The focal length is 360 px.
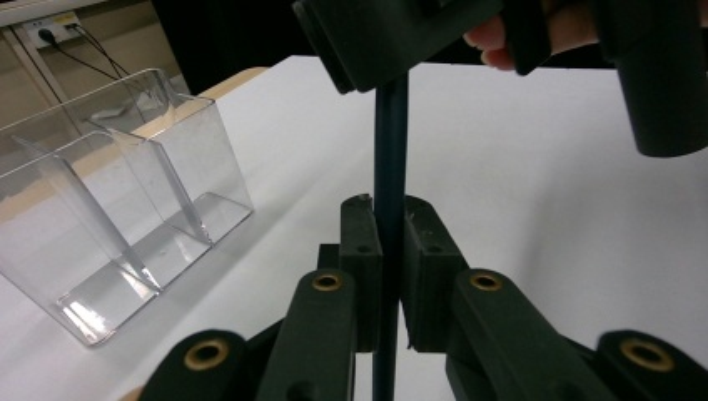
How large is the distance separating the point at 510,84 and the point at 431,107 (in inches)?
3.77

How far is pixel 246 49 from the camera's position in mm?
1236

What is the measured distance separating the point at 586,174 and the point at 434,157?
4.26 inches

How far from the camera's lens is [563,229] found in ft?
0.715

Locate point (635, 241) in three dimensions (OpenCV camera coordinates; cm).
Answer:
(16.0, 2.4, 20.5)

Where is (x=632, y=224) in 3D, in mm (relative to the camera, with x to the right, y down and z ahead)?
(166, 15, 214)

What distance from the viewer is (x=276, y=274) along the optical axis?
21.9 cm

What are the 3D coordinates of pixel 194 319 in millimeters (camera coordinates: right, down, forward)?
(-89, 67, 201)

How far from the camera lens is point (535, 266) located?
20.0cm

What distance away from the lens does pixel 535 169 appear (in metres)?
0.267

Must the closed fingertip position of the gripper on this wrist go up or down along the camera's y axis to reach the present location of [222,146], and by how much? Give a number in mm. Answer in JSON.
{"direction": "up", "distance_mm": 41}

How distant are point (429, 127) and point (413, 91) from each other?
87mm

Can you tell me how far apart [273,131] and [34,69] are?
4.495 ft

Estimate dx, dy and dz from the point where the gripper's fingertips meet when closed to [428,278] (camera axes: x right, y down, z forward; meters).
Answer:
(0.005, 0.008, -0.041)

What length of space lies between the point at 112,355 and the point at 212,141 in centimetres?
12.8

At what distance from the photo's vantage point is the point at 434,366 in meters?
0.164

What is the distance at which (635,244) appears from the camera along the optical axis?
7.98 inches

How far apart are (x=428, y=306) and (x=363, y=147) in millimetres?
256

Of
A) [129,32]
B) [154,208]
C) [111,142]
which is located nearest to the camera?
[111,142]

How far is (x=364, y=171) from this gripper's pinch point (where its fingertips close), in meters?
0.181

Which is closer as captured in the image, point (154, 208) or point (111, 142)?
point (111, 142)

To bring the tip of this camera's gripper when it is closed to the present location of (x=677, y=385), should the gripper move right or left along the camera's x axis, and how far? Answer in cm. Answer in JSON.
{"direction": "right", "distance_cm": 3.5}

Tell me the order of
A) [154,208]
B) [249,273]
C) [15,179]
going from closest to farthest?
[15,179]
[154,208]
[249,273]

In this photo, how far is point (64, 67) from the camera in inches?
50.24

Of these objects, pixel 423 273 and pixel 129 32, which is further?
pixel 129 32

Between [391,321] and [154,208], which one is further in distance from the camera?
[154,208]

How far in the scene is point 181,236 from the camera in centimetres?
21.8
